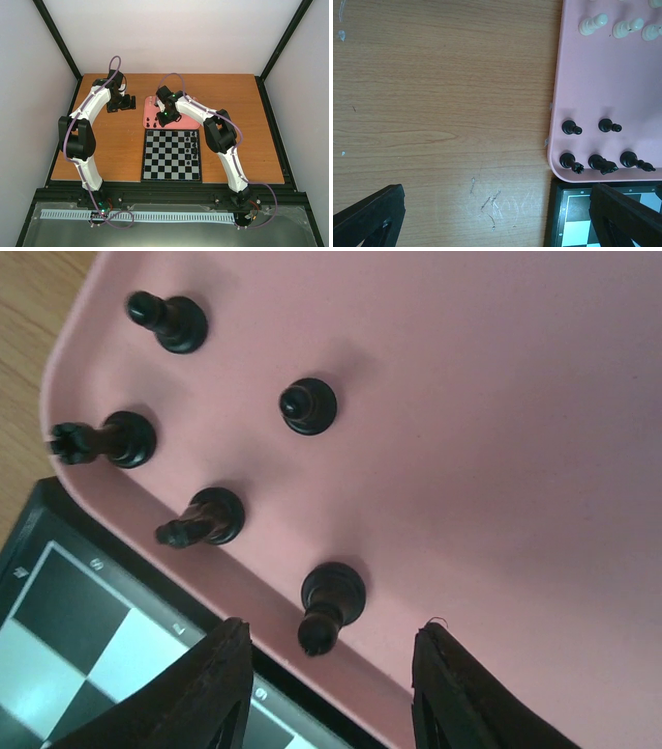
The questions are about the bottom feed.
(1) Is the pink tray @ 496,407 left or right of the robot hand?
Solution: Right.
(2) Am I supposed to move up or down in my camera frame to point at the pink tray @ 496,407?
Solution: Up.
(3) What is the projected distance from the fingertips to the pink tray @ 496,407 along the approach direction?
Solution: Around 1.5 inches.
